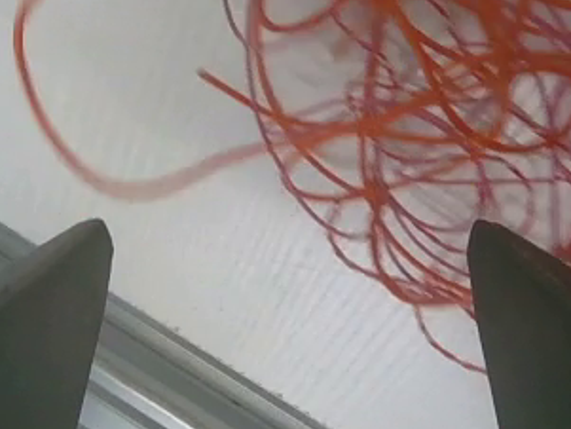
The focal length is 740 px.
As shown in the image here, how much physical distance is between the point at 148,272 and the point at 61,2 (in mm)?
98

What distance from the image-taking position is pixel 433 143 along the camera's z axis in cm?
20.6

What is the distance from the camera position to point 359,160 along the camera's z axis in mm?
217

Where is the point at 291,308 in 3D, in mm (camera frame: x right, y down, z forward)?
(2, 31, 253)

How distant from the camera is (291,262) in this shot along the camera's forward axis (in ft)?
0.799

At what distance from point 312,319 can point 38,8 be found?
0.134 meters

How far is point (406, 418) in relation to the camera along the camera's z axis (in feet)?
0.857

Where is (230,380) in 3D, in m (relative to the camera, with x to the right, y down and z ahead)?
(-0.020, 0.062, 0.282)

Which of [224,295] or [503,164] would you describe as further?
[224,295]

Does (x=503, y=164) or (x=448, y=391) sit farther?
(x=448, y=391)

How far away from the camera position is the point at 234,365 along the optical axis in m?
0.277

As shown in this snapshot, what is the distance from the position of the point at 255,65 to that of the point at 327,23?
26 millimetres

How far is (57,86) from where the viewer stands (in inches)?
9.41

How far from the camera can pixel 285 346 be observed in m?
0.263

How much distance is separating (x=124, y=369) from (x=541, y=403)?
21.7cm

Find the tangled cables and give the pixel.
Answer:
[516,19]

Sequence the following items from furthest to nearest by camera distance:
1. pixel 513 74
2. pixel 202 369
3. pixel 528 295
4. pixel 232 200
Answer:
pixel 202 369 → pixel 232 200 → pixel 513 74 → pixel 528 295

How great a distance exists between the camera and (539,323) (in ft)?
0.362
